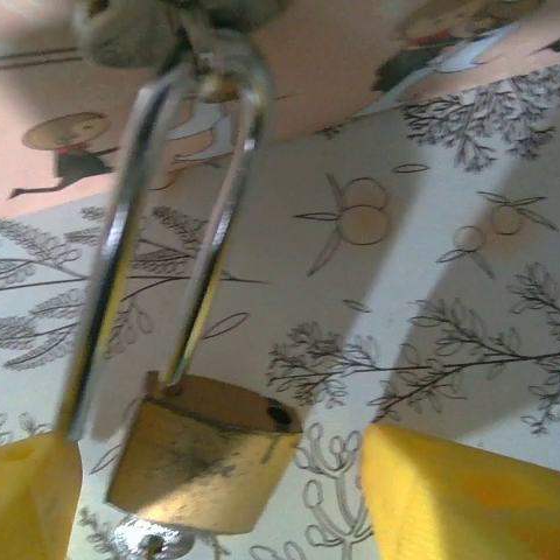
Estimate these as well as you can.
To reach the brass padlock located at (207, 454), which vertical direction in the picture must the key located at (146, 539) travel? -> Up
Which way — left or right — should the gripper slide to line up with the key located at (146, 539)? -> Left
